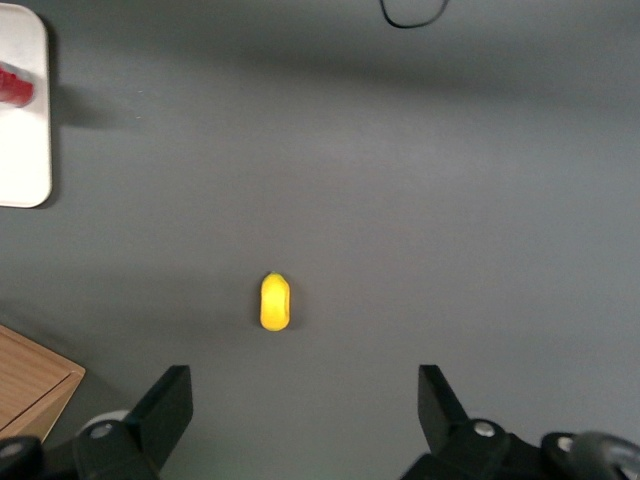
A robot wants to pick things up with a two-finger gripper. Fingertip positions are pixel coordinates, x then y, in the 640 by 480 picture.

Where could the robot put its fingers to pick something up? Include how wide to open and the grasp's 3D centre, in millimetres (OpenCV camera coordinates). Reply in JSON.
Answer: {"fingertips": [[256, 299], [294, 300]], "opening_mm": 57, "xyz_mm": [-74, 89, 579]}

